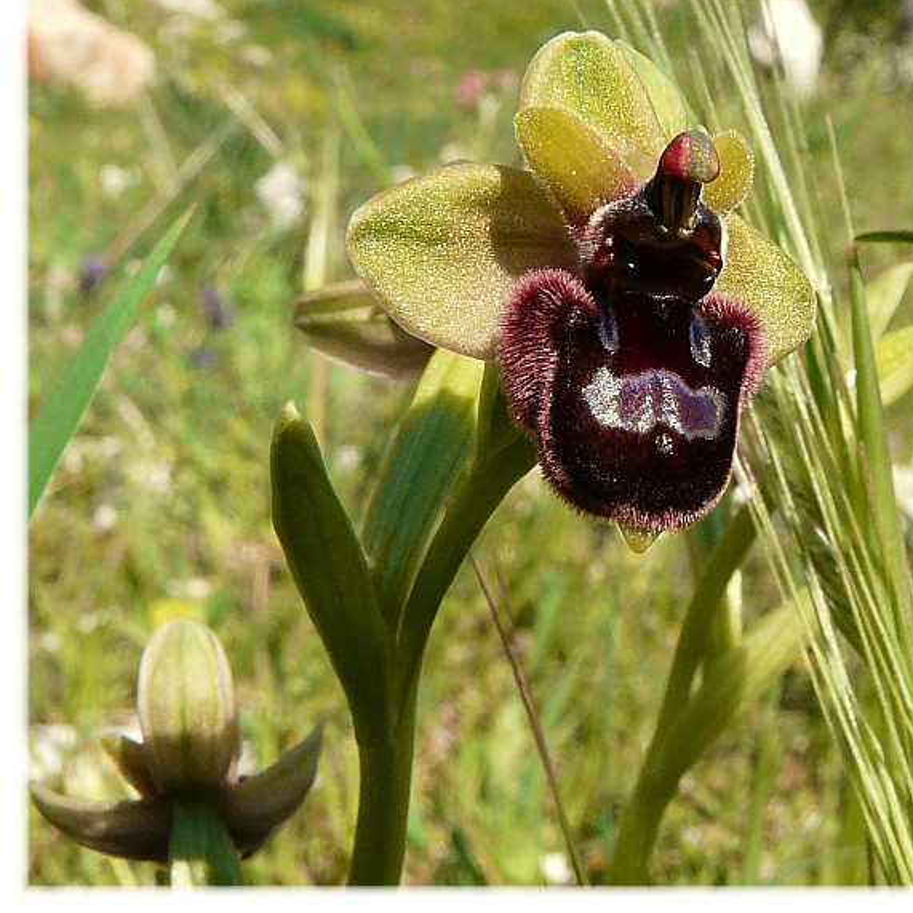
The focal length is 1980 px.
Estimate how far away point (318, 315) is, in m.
0.112
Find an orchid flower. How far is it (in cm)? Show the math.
Position in the image: (602, 282)
Opposite edges: (525, 75), (712, 502)
Span in pixels = √((712 − 525)² + (502 − 75)²) = 466 px
True span ≈ 2.3 cm
Depth = focal length × true span / span in pixels = 1980 × 2.3 / 466 = 9.8 cm
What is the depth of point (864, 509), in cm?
9.8
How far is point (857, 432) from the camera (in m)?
0.098
